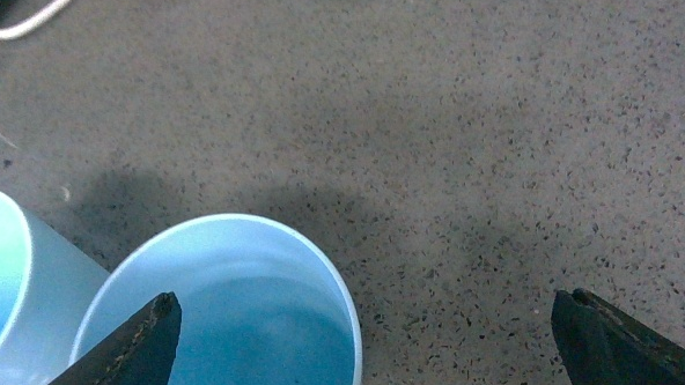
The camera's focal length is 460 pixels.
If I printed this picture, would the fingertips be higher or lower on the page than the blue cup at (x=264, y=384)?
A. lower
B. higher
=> B
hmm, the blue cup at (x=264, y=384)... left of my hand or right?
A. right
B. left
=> B
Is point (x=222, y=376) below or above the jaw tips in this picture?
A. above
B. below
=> B
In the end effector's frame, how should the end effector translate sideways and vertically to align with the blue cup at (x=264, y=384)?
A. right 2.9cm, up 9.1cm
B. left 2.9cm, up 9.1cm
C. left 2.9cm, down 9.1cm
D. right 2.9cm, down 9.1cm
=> C
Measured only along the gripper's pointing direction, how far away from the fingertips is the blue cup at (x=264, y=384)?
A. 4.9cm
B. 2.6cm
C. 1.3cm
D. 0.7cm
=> A
